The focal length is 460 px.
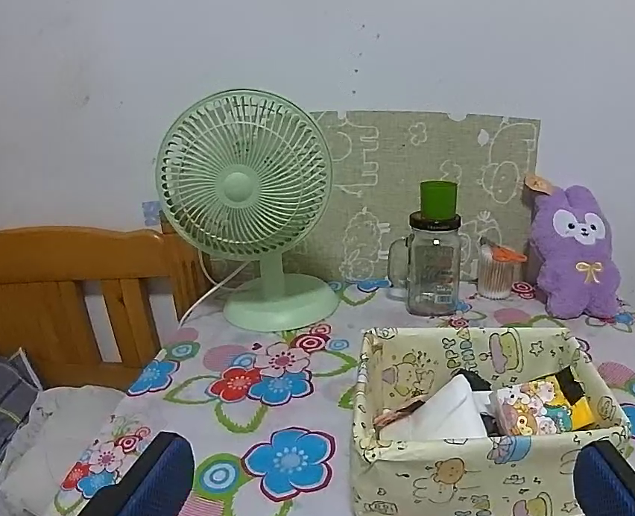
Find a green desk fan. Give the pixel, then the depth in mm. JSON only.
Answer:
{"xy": [250, 203], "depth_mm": 532}

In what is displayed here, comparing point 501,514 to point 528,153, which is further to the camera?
point 528,153

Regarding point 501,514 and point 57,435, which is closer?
point 501,514

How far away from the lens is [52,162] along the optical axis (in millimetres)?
792

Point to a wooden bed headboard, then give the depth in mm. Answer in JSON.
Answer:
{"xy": [42, 292], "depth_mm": 860}

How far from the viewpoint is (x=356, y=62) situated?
26.77 inches

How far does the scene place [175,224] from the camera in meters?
0.576

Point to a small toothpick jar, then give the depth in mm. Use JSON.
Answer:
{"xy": [494, 274], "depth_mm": 674}

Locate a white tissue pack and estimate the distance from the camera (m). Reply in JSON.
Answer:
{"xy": [452, 411], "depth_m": 0.308}

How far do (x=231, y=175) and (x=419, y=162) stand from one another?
0.336 metres

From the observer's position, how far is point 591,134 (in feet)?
2.148

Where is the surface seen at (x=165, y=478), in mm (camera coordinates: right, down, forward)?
(-36, 49, 92)

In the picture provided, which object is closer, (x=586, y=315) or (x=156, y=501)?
(x=156, y=501)

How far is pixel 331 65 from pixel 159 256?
433 mm

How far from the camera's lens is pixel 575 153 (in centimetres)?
67.0

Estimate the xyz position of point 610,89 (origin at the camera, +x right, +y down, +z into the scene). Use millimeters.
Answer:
(479, -302, 624)

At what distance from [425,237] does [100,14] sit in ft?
2.309

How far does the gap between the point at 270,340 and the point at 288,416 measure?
17.0 cm

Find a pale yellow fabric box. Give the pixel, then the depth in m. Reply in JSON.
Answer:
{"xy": [485, 482], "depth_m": 0.264}

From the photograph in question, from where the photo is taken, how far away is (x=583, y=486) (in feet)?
0.294

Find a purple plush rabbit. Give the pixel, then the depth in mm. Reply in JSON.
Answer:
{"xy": [578, 255], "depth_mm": 599}

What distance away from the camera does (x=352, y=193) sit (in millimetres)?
751

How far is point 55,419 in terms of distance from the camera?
589mm
